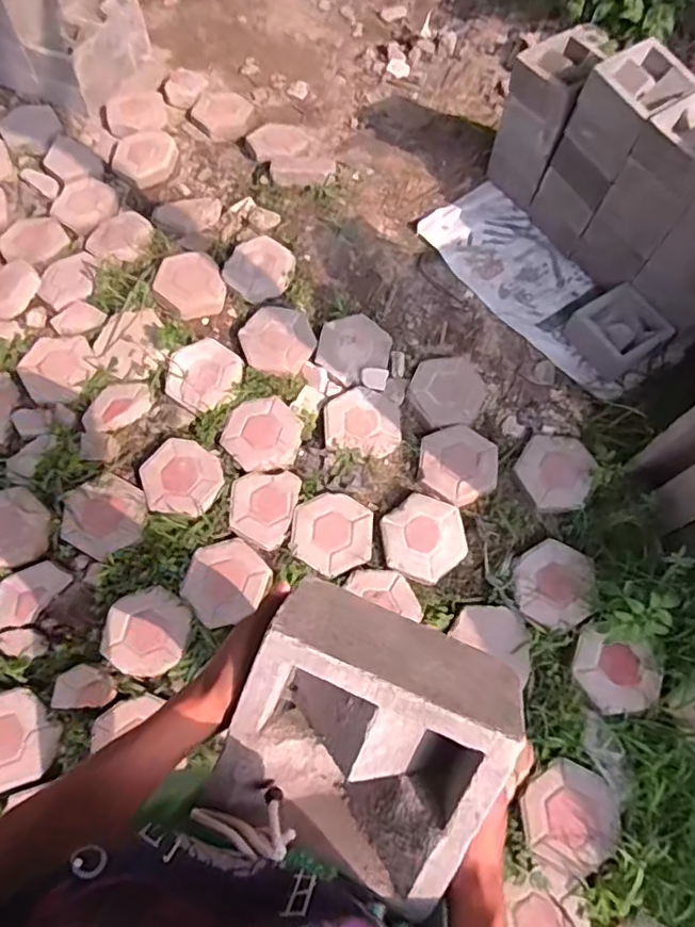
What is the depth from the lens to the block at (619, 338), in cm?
172.8
